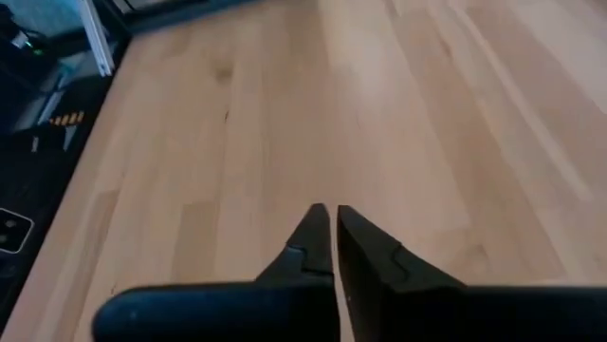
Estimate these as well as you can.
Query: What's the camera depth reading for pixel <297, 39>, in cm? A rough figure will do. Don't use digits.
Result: Forty-six centimetres.
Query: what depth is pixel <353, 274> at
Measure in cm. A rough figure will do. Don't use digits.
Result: Eight centimetres.
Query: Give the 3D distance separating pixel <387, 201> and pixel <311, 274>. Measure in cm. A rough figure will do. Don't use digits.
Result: Twenty-three centimetres.
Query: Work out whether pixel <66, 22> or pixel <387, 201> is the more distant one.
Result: Pixel <66, 22>.
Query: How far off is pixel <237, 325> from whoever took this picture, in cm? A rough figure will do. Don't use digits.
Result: Four centimetres.
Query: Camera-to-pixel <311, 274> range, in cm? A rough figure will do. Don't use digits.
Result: Six centimetres.
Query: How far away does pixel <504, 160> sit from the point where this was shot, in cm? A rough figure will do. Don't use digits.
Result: Twenty-seven centimetres.
